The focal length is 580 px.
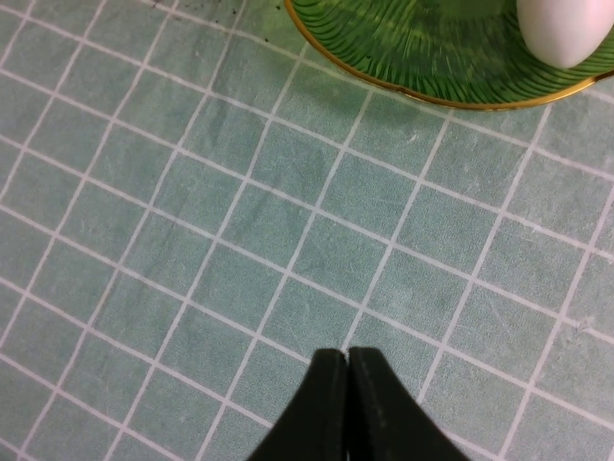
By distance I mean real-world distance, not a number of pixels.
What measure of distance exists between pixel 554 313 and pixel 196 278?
0.20m

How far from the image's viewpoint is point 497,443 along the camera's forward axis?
293 millimetres

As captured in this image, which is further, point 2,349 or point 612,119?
point 2,349

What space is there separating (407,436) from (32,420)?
33.1cm

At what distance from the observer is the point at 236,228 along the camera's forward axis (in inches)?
13.62

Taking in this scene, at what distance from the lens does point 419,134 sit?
33.6cm

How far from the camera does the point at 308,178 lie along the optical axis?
1.124 ft

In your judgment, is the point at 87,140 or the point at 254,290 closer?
the point at 254,290

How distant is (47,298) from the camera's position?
363mm

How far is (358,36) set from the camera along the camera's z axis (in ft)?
1.15

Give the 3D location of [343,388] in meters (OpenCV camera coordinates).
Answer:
(0.006, 0.026, 0.096)

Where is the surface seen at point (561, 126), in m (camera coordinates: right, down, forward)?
(0.142, -0.058, 0.320)

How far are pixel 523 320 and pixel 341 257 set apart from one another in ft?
0.34

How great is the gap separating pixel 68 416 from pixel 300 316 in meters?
0.15

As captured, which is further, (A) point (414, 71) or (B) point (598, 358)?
(A) point (414, 71)

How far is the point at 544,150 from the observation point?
31.9cm

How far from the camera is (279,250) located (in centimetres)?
33.8

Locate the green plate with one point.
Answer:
[417, 63]
